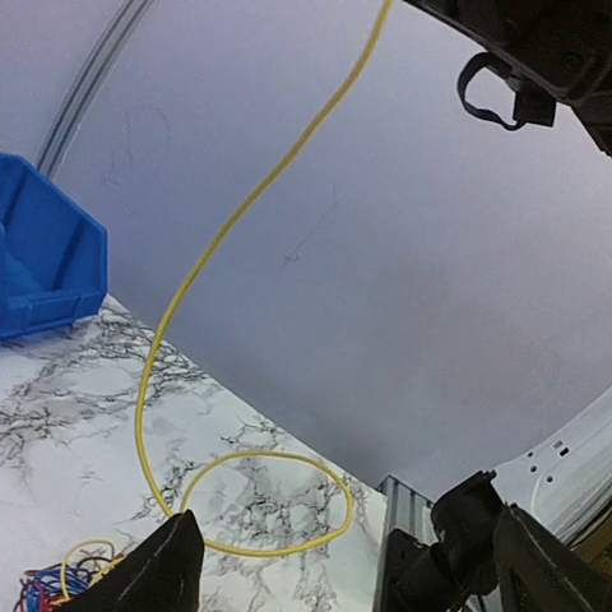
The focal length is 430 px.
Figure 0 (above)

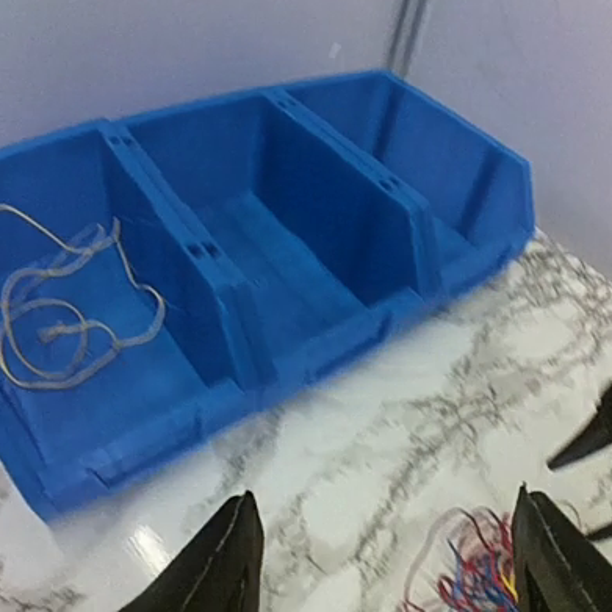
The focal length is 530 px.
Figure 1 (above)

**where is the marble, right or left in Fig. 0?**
left

